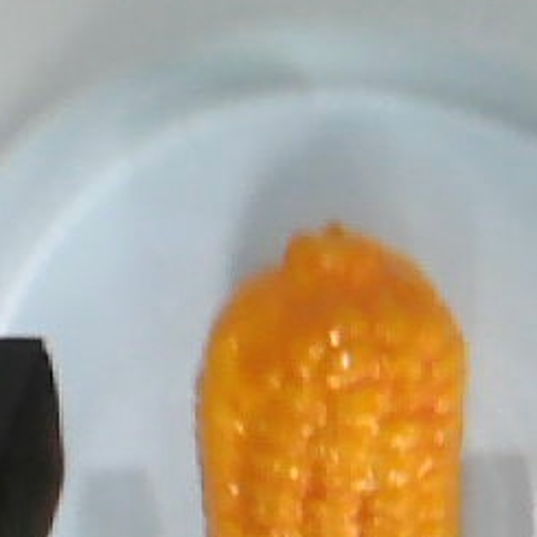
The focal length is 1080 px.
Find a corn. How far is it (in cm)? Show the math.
Pixel: (332, 380)
Opposite edges: (200, 450), (459, 450)
Apparent size = 459 - 200 = 259 px
True size ≈ 4.2 cm
Depth = focal length × true size / apparent size = 1080 × 4.2 / 259 = 17.5 cm
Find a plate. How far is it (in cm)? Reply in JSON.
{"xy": [104, 242], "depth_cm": 21.0}
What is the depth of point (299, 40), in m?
0.20
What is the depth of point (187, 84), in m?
0.20
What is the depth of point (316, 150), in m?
0.20
